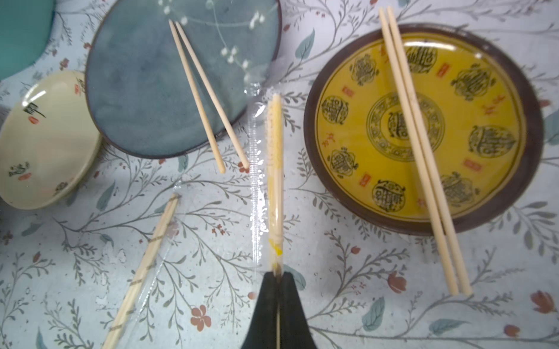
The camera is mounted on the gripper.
pixel (x=379, y=248) camera depth (centimeters) = 15.1
depth to pixel (x=494, y=16) (centimeters) = 16.5
lens-to-pixel (x=164, y=116) distance (centimeters) = 20.2
pixel (x=201, y=258)-pixel (x=158, y=9) closer to camera = pixel (x=201, y=258)
3D distance between pixel (x=248, y=241) and pixel (x=164, y=116) (centimeters) = 14.3
sensor-to-pixel (x=407, y=279) distance (centimeters) = 14.4
